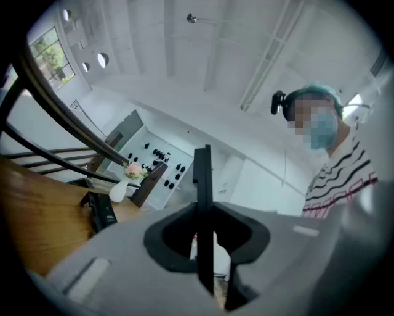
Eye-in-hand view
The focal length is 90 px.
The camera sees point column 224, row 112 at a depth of 2.19 meters.
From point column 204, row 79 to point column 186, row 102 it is 0.94 meters.
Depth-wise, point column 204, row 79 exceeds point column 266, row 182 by 0.50 meters.
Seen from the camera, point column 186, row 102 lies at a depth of 2.17 meters.
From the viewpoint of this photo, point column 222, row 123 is 2.03 meters away.
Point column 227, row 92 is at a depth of 2.43 meters.
